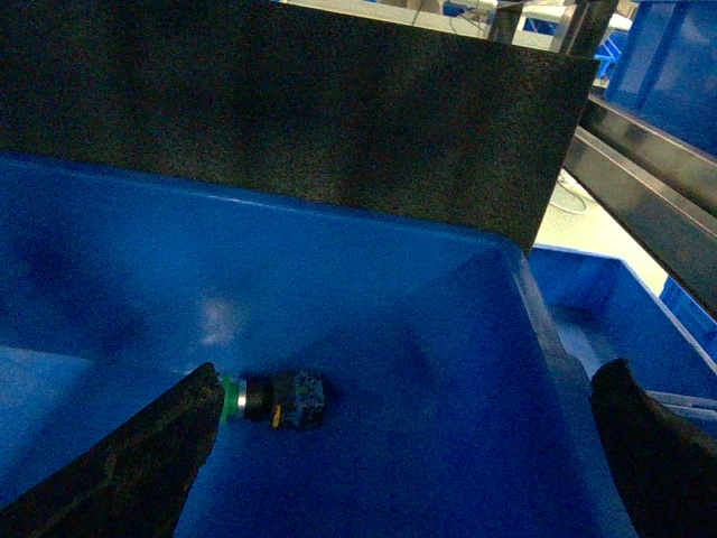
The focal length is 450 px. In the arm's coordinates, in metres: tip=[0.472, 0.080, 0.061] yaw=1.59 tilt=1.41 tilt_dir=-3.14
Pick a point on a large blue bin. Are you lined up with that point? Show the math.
Large blue bin: at (138, 277)
Where the gripper would land if lowered vertically: below the picture
Offset right in the picture ≈ -0.160 m
Offset up in the picture ≈ 0.181 m
Picture right, in the arm's axes = (cos(yaw), sin(yaw)) = (cos(1.59), sin(1.59)) = (-0.019, 1.000)
Picture up, in the arm's axes = (-sin(yaw), cos(yaw)) = (-1.000, -0.019)
Move = offset right × picture right + offset up × picture up = -0.160 × (-0.019, 1.000) + 0.181 × (-1.000, -0.019) = (-0.178, -0.163) m
Target = tip + move = (0.472, 0.080) + (-0.178, -0.163) = (0.294, -0.083) m
Length of the move = √((-0.178)² + (-0.163)²) = 0.241 m
Lined up (within 0.02 m)? 0.241 ≥ 0.02, so no
